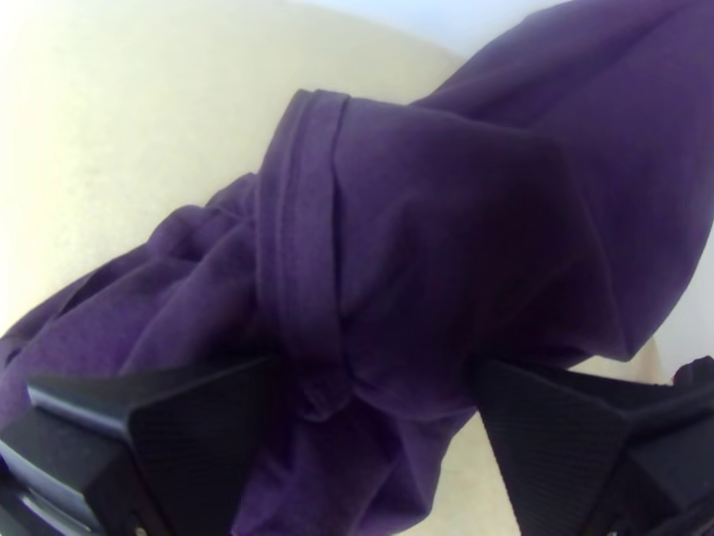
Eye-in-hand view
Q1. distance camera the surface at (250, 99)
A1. About 23.7 cm.

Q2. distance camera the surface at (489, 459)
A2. About 20.2 cm.

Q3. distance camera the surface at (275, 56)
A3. About 27.6 cm.

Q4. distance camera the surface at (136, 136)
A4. About 17.8 cm.

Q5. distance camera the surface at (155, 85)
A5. About 19.9 cm.

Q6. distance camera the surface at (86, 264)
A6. About 13.7 cm.

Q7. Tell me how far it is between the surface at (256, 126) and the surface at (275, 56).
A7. About 11.0 cm.

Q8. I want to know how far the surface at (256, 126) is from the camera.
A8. About 22.8 cm.

